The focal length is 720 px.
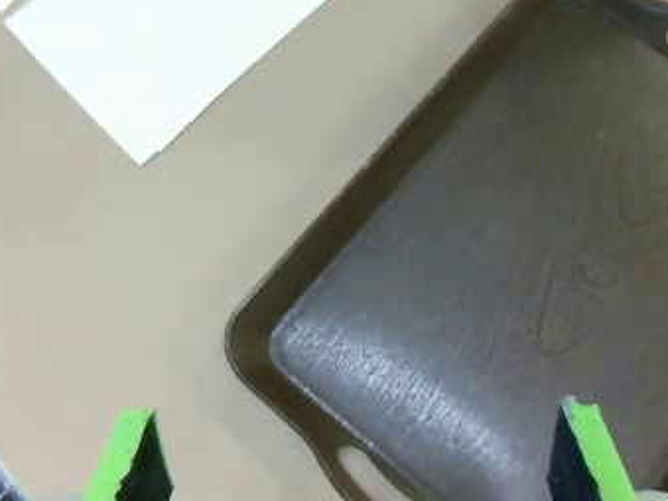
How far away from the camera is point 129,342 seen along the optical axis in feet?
1.61

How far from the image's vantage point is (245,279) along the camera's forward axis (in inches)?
19.01

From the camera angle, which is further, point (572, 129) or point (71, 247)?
point (71, 247)

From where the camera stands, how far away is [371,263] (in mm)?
459

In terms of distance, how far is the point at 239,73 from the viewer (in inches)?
20.96

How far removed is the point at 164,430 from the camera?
465mm

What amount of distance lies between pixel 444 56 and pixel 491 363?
0.720 feet

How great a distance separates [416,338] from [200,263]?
0.528 ft

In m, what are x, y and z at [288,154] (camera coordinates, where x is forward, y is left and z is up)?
(0.502, 0.032, 0.067)

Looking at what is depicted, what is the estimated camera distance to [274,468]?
44.1cm

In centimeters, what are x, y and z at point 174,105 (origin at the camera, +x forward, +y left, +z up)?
(53.9, 12.4, 11.1)

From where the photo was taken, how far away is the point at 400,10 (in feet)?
1.69

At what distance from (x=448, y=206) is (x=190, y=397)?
21.2cm

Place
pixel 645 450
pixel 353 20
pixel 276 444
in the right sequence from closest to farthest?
pixel 645 450 < pixel 276 444 < pixel 353 20

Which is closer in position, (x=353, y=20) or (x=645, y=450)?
(x=645, y=450)

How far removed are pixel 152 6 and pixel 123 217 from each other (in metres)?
0.19

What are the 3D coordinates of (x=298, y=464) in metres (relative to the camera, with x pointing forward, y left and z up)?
(0.439, 0.022, -0.135)

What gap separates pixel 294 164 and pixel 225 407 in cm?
17.2

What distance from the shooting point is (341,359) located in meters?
0.45

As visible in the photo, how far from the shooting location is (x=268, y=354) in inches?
18.00

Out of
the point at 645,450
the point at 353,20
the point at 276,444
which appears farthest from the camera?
the point at 353,20

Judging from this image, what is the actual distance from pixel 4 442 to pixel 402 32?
427 millimetres
